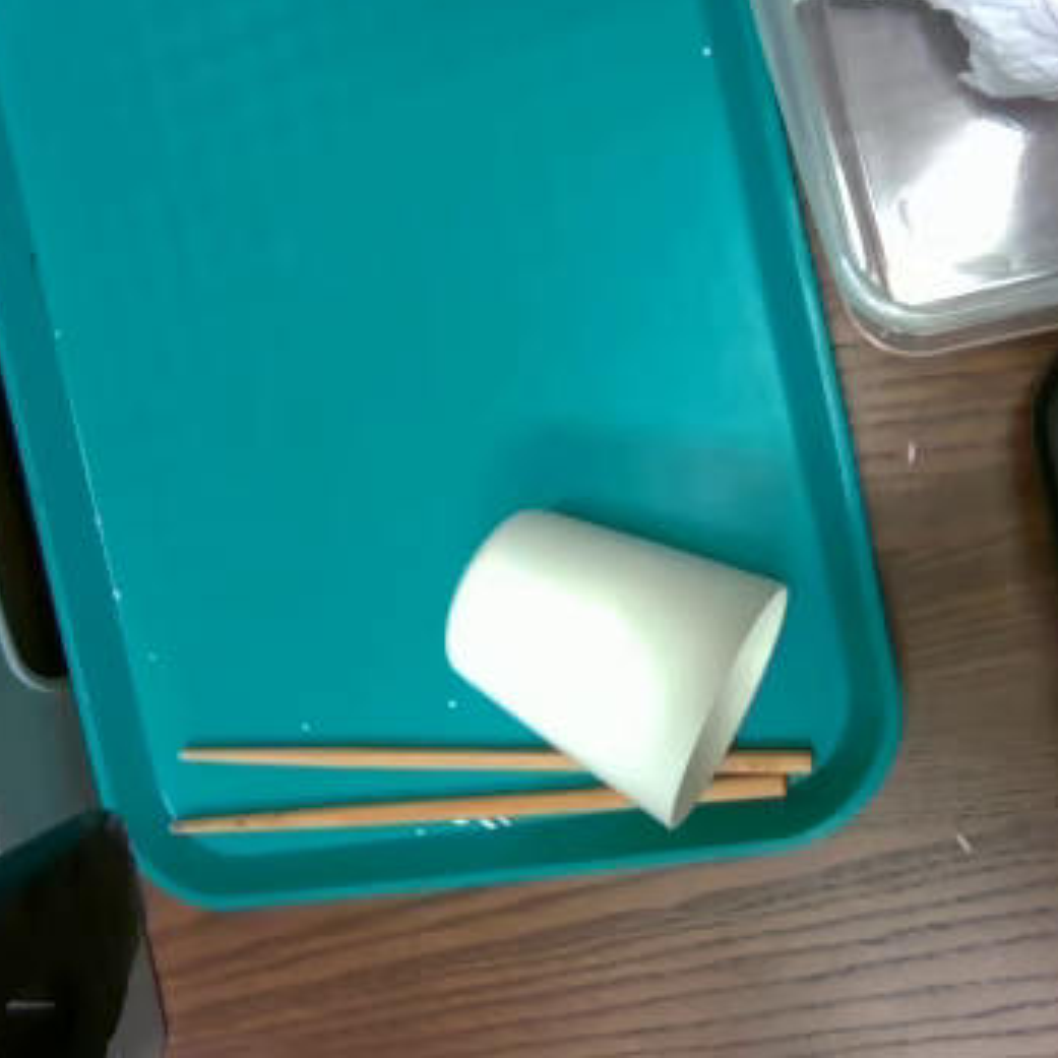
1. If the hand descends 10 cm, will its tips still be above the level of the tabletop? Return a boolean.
True.
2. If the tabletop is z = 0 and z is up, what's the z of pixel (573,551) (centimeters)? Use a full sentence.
Measured up from the tabletop, pixel (573,551) is at 4.9 cm.
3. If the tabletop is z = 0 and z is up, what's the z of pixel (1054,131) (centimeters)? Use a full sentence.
Measured up from the tabletop, pixel (1054,131) is at 0.0 cm.
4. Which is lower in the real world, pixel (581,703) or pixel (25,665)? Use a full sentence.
The one that's lower is pixel (25,665).
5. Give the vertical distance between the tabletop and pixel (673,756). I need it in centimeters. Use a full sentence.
Measured up from the tabletop, pixel (673,756) is at 7.7 cm.
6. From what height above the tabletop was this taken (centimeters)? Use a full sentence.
The lens's height over the tabletop is 32.1 cm.
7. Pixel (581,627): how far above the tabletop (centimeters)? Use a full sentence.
Measured up from the tabletop, pixel (581,627) is at 6.5 cm.
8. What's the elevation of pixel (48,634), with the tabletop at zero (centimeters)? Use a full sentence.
Pixel (48,634) is 1.8 cm above the tabletop.
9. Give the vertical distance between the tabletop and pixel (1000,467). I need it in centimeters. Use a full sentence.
Pixel (1000,467) is 0.0 cm above the tabletop.
